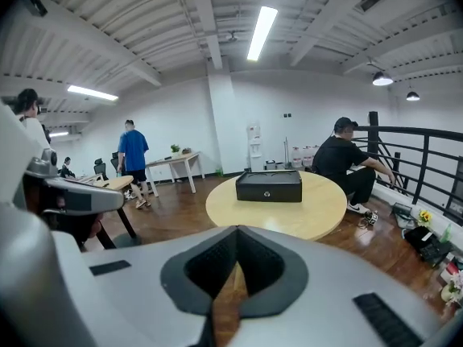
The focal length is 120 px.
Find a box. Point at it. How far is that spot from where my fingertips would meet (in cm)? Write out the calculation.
Where the fingertips would meet: pixel (228, 224), depth ≈ 10.7 cm
Box: pixel (268, 186), depth ≈ 41.4 cm
Ahead = object depth − fingertip depth = 41.4 − 10.7 = 30.7 cm
Right of the fingertips ≈ 12.0 cm
Down from the fingertips ≈ 1.2 cm
Total distance = √(ahead² + right² + down²) = √(30.7² + 12.0² + 1.2²) = 33.0 cm
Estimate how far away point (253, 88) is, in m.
2.664
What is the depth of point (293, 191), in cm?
38.6
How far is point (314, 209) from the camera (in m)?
0.328
